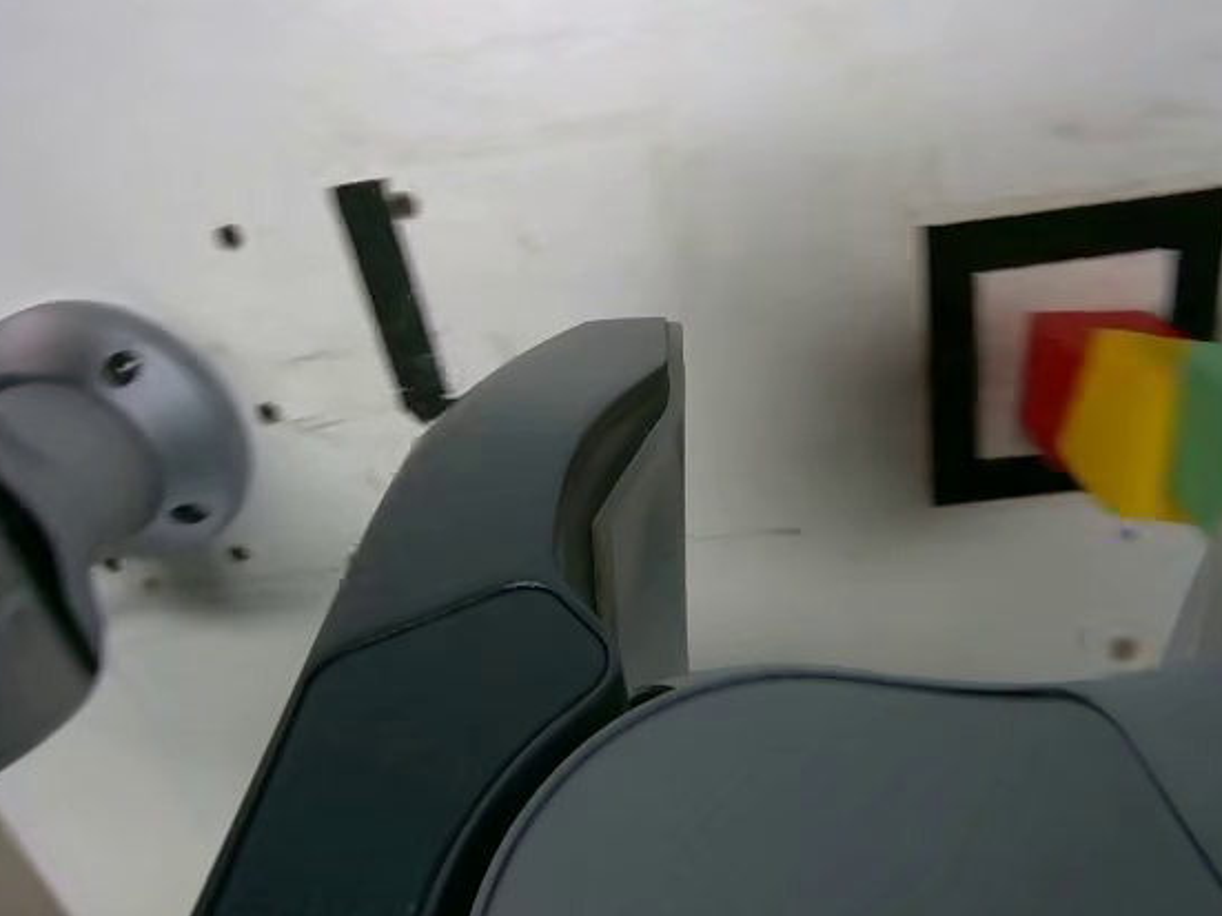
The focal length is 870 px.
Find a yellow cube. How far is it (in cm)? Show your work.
Location: (1118, 426)
Edges: (1121, 512), (1125, 330)
Span in pixels = √((1125 − 1121)² + (512 − 330)²) = 182 px
Physical span ≈ 5.1 cm
Distance = focal length × physical span / span in pixels = 870 × 5.1 / 182 = 24.4 cm
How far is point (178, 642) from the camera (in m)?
0.394
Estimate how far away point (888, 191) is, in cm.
28.0
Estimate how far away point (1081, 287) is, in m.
0.289
